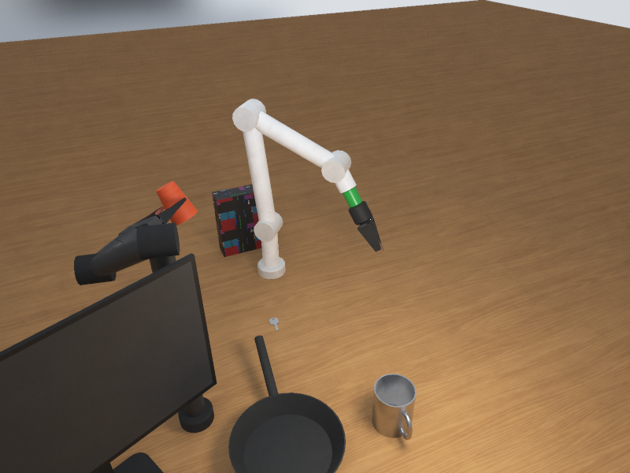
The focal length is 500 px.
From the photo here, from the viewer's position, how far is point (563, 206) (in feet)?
6.232

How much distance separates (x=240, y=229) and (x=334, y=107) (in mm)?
1512

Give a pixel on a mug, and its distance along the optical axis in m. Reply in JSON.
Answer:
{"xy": [391, 415], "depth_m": 1.035}

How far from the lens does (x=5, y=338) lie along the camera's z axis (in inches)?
52.76

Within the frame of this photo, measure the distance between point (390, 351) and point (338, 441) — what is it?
0.313 meters

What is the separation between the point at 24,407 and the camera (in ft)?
2.318

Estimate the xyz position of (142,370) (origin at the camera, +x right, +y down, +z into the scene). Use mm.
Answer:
(-295, 228, 849)

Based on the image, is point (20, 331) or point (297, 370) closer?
point (297, 370)

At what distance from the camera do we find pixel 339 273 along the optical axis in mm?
1563

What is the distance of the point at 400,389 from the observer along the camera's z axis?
1.109 metres

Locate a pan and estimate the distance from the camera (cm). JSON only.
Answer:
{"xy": [286, 432], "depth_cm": 108.4}

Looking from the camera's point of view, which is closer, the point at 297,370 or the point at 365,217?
the point at 297,370

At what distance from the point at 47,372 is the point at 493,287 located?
1.212 meters

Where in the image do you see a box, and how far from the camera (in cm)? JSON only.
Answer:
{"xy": [236, 220], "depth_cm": 159.3}

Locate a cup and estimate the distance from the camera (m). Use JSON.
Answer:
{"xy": [172, 198], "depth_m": 1.160}

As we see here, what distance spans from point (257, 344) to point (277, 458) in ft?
0.908

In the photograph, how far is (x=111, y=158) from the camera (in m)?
2.321

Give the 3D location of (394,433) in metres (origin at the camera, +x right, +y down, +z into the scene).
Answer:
(0.169, 0.421, 1.065)

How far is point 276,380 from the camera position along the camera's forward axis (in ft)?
3.970

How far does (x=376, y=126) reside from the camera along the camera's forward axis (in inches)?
103.62

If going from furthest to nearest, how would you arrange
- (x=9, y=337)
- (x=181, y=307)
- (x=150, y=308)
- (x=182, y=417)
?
(x=9, y=337) → (x=182, y=417) → (x=181, y=307) → (x=150, y=308)
